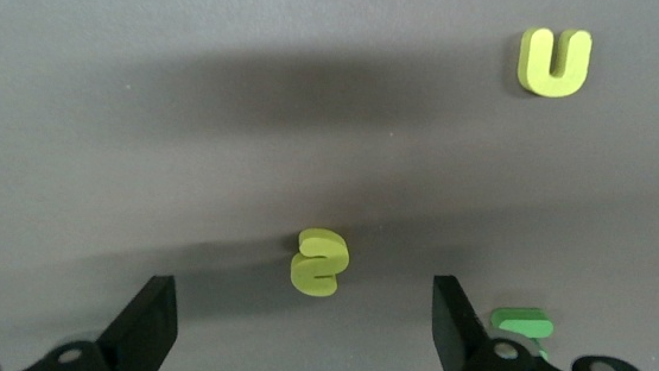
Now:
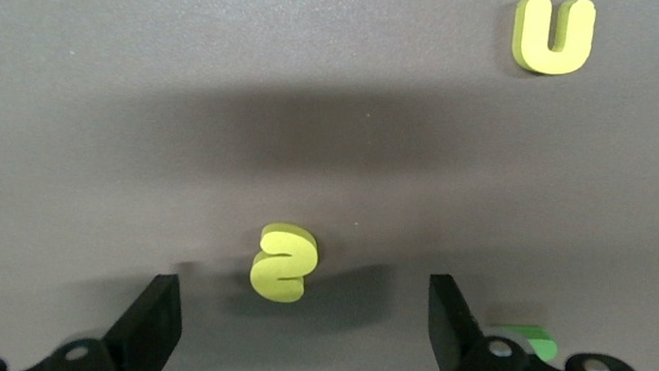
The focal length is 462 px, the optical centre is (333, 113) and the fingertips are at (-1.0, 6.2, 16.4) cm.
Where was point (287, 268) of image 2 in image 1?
[322, 268]
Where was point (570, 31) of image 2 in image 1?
[569, 60]
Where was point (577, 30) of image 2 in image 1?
[575, 59]
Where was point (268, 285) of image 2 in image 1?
[306, 283]
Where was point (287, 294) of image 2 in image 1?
[323, 289]
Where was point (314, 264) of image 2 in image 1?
[345, 264]
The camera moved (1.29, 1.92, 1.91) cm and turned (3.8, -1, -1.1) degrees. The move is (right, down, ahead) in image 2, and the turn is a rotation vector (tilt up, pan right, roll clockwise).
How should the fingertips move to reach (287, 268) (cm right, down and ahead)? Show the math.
Same point in image 1: (322, 268)
Lens distortion: small
Corrected for the turn = (322, 268) rotated by (-3.8, 1, 1.1) degrees = (327, 303)
Shift in x = 327 - 287 = 40 px
Pixels from centre = 327 - 333 = -6 px
Depth = (focal length × move right - pixels from centre × move ahead) / shift = (462 × 1.29 - (-6) × 1.91) / 40 = (595.98 - (-11.46)) / 40 = 607.44 / 40 = 15.2 cm
Right of the camera = (x - centre x) × depth / focal length = (287 - 333) × 15.2 / 462 = -1.5 cm
Down from the camera = (y - centre y) × depth / focal length = (268 - 113) × 15.2 / 462 = 5.1 cm
From the fingertips = (right, down, depth) - fingertips = (-1.5, 5.1, 15.2) - (-1.0, 6.2, 16.4) = (-0.5, -1.1, -1.2) cm
Would closing now pinch that exact spot? maybe
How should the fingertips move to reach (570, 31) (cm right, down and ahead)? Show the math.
Same point in image 1: (569, 60)
Lens distortion: small
Corrected for the turn = (569, 60) rotated by (-3.8, 1, 1.1) degrees = (579, 95)
Shift in y = 95 - 31 = 64 px
Pixels from centre = 95 - 113 = -18 px
Depth = (focal length × move down - pixels from centre × move ahead) / shift = (462 × 1.92 - (-18) × 1.91) / 64 = (887.04 - (-34.38)) / 64 = 921.42 / 64 = 14.4 cm
Right of the camera = (x - centre x) × depth / focal length = (570 - 333) × 14.4 / 462 = 7.4 cm
Down from the camera = (y - centre y) × depth / focal length = (31 - 113) × 14.4 / 462 = -2.6 cm
From the fingertips = (right, down, depth) - fingertips = (7.4, -2.6, 14.4) - (-1.0, 6.2, 16.4) = (8.4, -8.8, -2.0) cm
Would closing now pinch that exact spot? no
